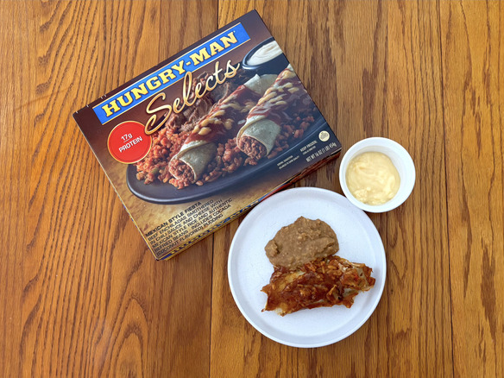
Where along the depth axis is the cardboard food box at pixel column 205, row 135, counting from the camera? Reply in plain English. Answer: Relative to the camera, the cardboard food box at pixel column 205, row 135 sits at a depth of 58.5 centimeters.
Can you tell if the point at column 311, row 8 is more than 90 centimeters away from the camera? Answer yes or no. Answer: No.
How much distance separates the camera from the red circular badge? Reply in plain English. Answer: The scene depth at the red circular badge is 58.3 centimeters.
What's the depth of the hungry-man logo in this frame? Reply in plain English. Answer: From where the picture was taken, the hungry-man logo is about 60.1 centimeters away.
At what distance from the camera does the small white bowl appear? Reply in plain English. Answer: Seen from the camera, the small white bowl lies at a depth of 58.5 centimeters.
What's the distance from my viewpoint to the point at column 201, row 324? Reply in plain English. Answer: Measured from the camera, the point at column 201, row 324 is 60.3 centimeters away.
Report the depth value at the white plate. Reply in plain English. Answer: Judging by eye, the white plate is 59.4 centimeters from the camera.
Between the red circular badge at pixel column 129, row 142 and the small white bowl at pixel column 396, row 160, how far is it? Reply in plain English. Answer: In the real scene, the small white bowl at pixel column 396, row 160 and the red circular badge at pixel column 129, row 142 are separated by 31.2 centimeters, point to point.
